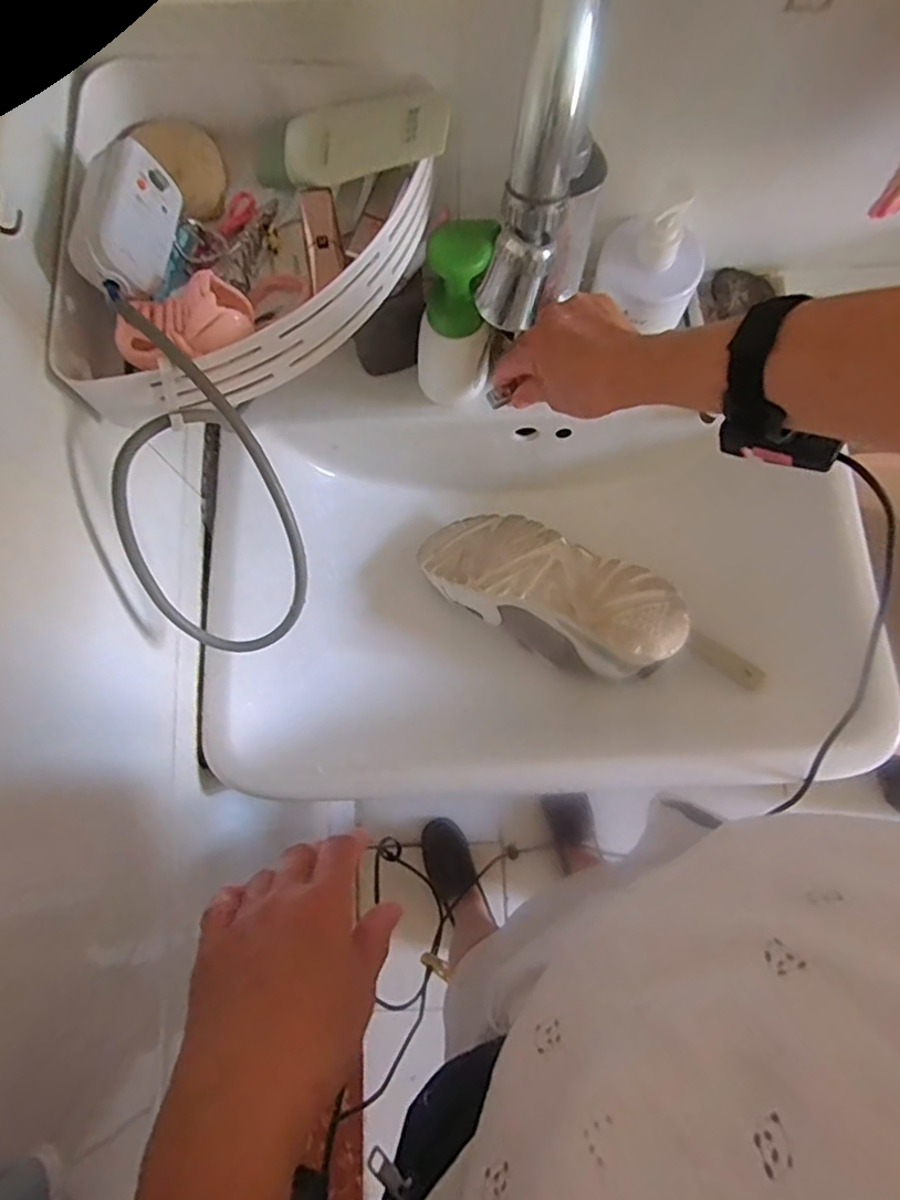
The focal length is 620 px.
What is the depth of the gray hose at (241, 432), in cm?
38.1
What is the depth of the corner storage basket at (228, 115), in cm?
38.0
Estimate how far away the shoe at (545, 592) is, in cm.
63.1
